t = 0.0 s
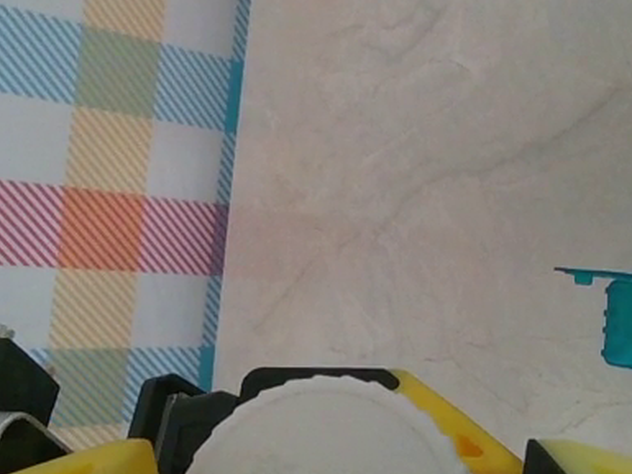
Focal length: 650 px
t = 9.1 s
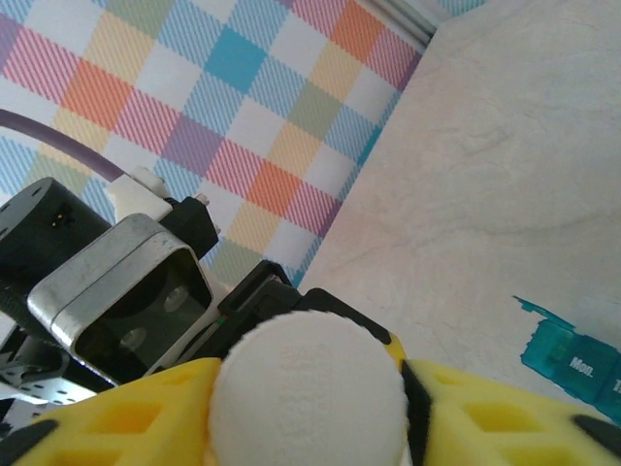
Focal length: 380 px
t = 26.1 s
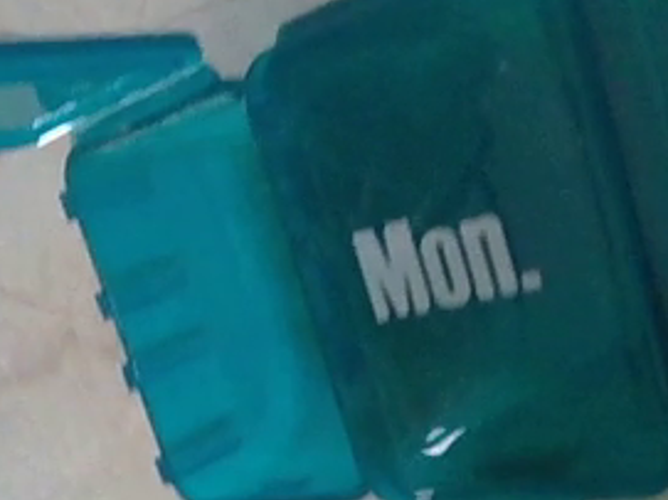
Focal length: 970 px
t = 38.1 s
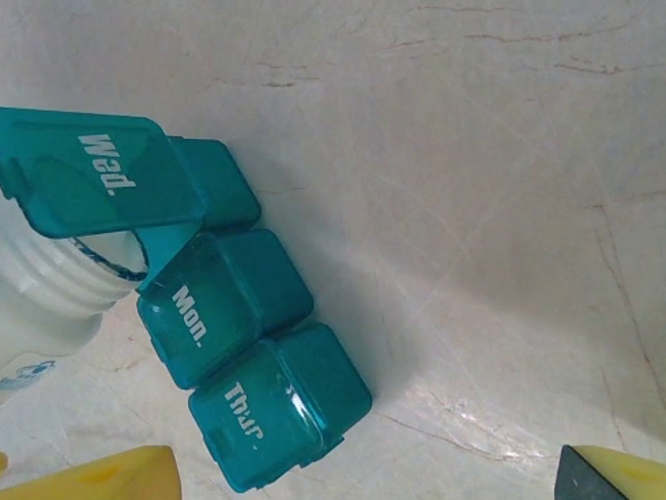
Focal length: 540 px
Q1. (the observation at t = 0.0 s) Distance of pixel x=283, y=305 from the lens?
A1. Somewhere near 59.2cm.

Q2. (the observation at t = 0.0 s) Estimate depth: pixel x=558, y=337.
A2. It's about 33.6cm away.

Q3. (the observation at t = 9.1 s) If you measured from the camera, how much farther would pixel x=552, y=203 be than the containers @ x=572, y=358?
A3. Just about 9.1cm.

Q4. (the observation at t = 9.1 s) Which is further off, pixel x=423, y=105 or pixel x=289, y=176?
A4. Pixel x=289, y=176, by depth.

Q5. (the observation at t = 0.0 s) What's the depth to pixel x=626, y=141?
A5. It's about 31.2cm away.

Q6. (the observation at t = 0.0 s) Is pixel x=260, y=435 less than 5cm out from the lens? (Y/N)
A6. N

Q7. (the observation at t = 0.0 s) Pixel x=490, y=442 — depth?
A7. Depth: 14.1cm.

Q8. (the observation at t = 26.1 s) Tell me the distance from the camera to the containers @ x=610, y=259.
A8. It's 7.3cm away.

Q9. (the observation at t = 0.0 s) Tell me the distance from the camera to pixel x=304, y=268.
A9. About 56.5cm.

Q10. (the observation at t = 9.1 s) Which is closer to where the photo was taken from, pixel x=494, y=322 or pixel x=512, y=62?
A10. Pixel x=494, y=322 is nearer.

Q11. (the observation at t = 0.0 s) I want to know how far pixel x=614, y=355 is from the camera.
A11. Roughly 28.4cm from the viewpoint.

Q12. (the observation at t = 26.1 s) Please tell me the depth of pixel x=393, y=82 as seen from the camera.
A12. 7.9cm from the camera.

